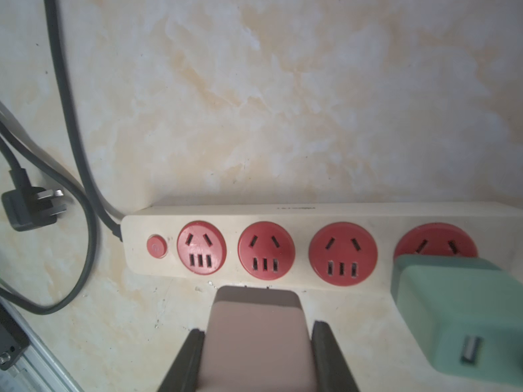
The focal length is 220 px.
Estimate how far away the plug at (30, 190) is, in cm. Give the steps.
Physical span ≈ 5.2 cm
Opposite edges: (25, 170), (40, 227)
Span in pixels = √((40 − 25)² + (227 − 170)²) = 59 px
Distance = focal length × physical span ÷ span in pixels = 220 × 5.2 ÷ 59 = 19.4 cm
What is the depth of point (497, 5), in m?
0.116
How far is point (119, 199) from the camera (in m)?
0.206
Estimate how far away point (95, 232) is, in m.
0.219
